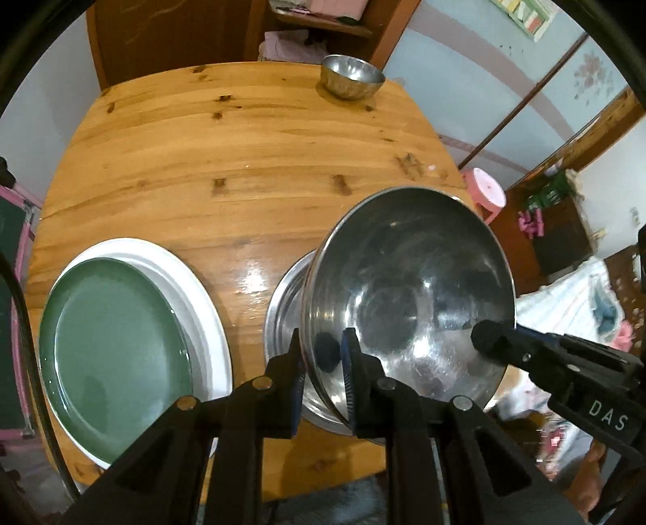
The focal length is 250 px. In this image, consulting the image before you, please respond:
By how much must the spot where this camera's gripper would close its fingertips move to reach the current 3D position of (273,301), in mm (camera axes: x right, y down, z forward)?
(-32, -16, 34)

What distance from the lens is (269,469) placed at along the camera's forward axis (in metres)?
0.165

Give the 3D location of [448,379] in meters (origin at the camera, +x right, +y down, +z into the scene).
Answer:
(0.076, 0.063, 0.124)

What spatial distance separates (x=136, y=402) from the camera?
144 mm

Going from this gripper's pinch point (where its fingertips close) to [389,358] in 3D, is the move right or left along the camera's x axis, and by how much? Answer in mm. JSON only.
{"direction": "right", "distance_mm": 42}

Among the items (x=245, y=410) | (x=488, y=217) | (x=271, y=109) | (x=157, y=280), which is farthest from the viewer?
(x=488, y=217)

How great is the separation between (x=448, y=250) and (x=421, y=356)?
6.7cm

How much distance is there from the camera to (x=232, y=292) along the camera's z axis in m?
0.209

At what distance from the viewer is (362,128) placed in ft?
1.071

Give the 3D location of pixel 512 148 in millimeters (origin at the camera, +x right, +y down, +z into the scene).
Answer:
(1136, -744, 999)

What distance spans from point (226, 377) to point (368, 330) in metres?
0.114

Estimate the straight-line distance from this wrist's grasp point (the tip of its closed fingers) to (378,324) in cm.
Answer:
3.9

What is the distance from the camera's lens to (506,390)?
0.820 feet

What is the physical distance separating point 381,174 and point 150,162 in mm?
296

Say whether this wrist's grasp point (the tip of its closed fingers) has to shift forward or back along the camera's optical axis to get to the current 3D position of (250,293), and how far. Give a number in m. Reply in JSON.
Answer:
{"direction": "forward", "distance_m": 0.083}

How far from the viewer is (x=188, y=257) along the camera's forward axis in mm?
208

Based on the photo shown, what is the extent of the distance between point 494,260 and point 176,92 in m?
0.470

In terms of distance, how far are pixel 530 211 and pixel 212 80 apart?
7.774 ft

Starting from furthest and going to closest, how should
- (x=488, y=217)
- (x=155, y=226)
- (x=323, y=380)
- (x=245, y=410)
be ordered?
(x=488, y=217) → (x=155, y=226) → (x=323, y=380) → (x=245, y=410)

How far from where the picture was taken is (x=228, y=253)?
21.9cm

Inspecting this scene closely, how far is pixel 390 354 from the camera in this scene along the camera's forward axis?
144mm

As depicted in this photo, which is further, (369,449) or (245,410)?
(369,449)

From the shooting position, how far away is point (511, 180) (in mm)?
1372

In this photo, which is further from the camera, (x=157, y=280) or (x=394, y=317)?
(x=157, y=280)

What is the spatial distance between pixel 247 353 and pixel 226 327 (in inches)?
1.12

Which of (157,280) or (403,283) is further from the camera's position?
(157,280)

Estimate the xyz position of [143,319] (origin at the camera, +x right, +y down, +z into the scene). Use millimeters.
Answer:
(-140, 36, 158)
